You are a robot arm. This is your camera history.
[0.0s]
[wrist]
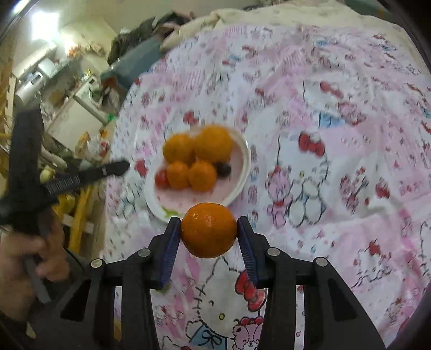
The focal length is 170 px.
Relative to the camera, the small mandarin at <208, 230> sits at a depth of 10.6 cm.
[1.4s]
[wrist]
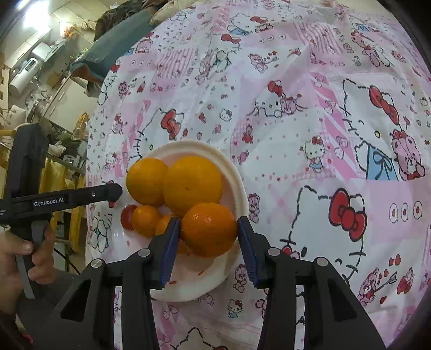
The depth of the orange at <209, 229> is 10.6 cm.
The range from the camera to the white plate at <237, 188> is 15.7 cm.
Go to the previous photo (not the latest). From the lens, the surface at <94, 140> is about 162.0 cm away.
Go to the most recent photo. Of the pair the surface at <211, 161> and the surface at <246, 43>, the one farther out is the surface at <246, 43>.
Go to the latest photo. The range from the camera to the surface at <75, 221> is 102.4 cm.
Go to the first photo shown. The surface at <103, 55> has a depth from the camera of 188.9 cm.
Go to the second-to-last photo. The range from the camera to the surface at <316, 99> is 23.6 cm.
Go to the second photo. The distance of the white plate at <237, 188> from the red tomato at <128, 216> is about 15.0 cm.
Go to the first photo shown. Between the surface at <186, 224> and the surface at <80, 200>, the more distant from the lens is the surface at <80, 200>.
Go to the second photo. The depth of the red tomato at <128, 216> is 20.4 cm.
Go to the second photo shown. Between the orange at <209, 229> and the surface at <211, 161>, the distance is 8.0 cm.
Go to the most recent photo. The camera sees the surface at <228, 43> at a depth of 22.8 cm.
